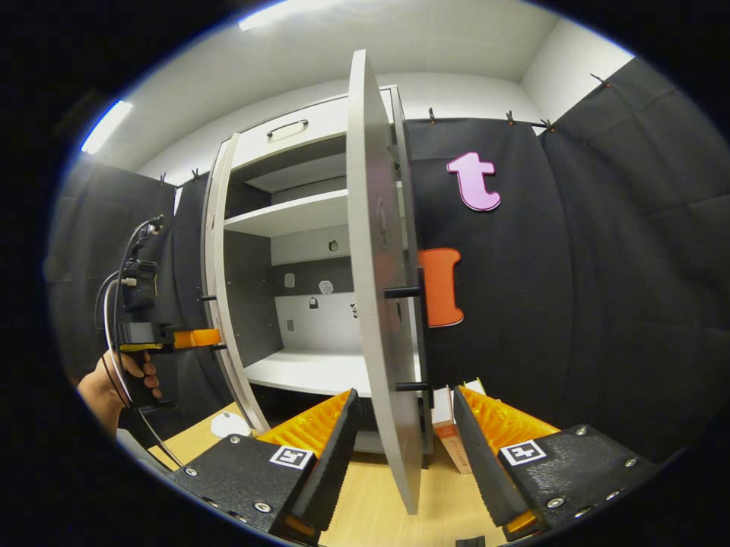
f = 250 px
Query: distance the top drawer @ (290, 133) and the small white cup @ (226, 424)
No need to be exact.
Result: ~0.87 metres.
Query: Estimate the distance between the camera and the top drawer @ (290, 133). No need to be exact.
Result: ~0.46 metres.
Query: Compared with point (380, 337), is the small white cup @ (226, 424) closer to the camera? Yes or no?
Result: No.
